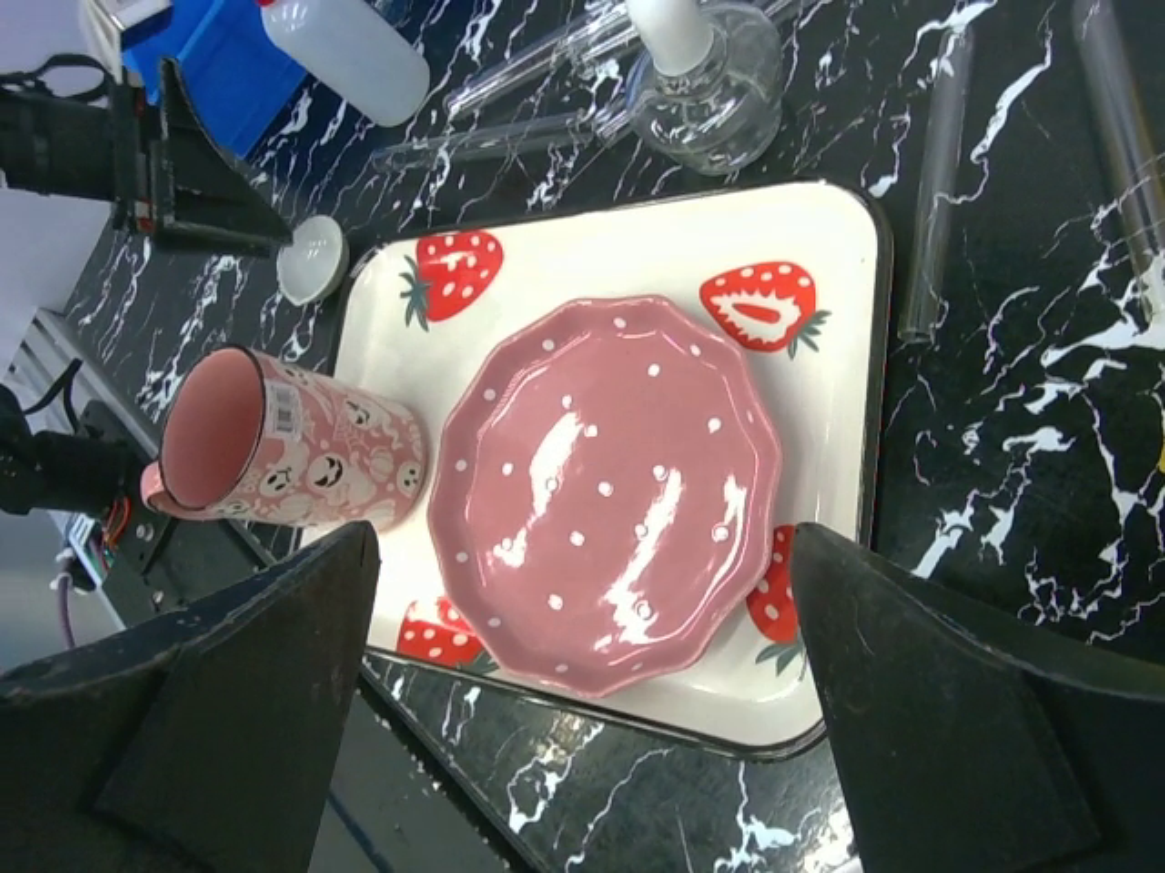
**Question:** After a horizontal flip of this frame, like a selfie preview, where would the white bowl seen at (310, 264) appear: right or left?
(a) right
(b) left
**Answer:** (a) right

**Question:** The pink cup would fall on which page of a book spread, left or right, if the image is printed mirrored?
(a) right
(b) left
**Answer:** (a) right

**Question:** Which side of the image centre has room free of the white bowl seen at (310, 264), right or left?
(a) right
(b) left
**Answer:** (a) right

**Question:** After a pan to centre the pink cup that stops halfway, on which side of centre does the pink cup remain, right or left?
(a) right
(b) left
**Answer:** (b) left

